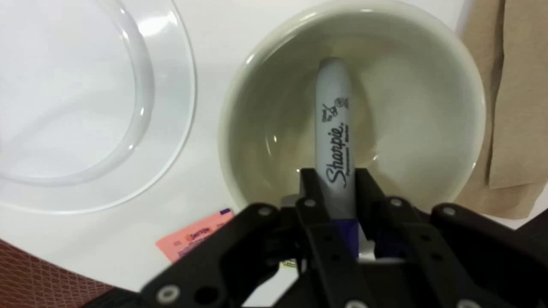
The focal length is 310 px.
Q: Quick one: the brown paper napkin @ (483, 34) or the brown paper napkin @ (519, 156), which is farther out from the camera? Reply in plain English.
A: Between the brown paper napkin @ (519, 156) and the brown paper napkin @ (483, 34), the object deeper in the scene is the brown paper napkin @ (519, 156).
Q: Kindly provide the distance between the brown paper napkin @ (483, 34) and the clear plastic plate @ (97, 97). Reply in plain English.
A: Going straight from the brown paper napkin @ (483, 34) to the clear plastic plate @ (97, 97) covers 243 mm.
